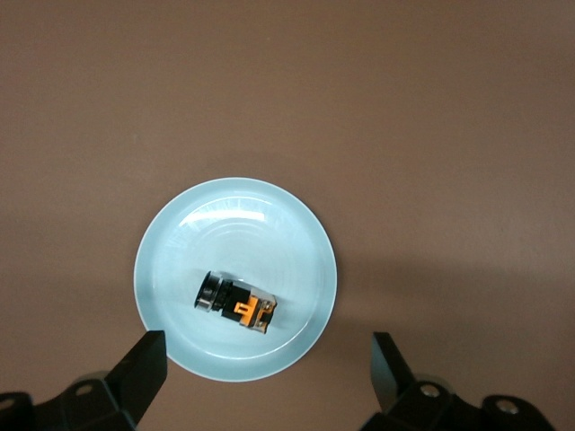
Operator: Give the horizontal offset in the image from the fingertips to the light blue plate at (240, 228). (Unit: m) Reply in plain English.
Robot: I'd say 0.038 metres to the left.
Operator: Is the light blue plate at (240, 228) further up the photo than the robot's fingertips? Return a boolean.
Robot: True.
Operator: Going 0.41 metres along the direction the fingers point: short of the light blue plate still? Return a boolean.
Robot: False
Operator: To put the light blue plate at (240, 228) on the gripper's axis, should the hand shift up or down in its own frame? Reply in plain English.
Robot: You'd move up.
